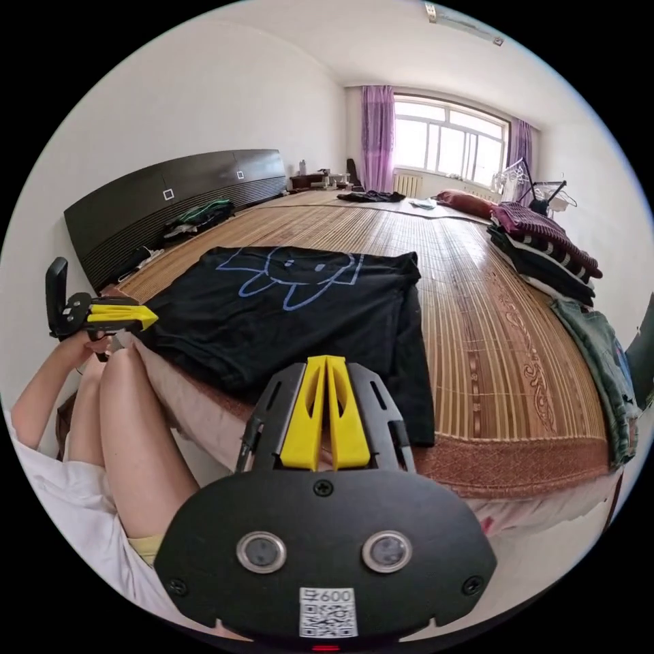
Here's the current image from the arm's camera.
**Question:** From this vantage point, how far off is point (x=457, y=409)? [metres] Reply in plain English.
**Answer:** In this image, the depth of point (x=457, y=409) is roughly 0.246 m.

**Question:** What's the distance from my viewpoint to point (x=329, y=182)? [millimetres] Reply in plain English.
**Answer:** From the lens, point (x=329, y=182) is about 2409 mm away.

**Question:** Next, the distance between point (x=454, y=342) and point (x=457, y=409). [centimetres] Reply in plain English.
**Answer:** A string stretched from point (x=454, y=342) to point (x=457, y=409) would measure 14.9 cm.

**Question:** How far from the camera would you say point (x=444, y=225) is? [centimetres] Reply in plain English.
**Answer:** The depth of point (x=444, y=225) is 86.1 cm.

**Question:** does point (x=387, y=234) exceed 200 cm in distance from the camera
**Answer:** Nope.

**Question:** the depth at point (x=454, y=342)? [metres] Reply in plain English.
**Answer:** The range from the camera to point (x=454, y=342) is 0.339 m.

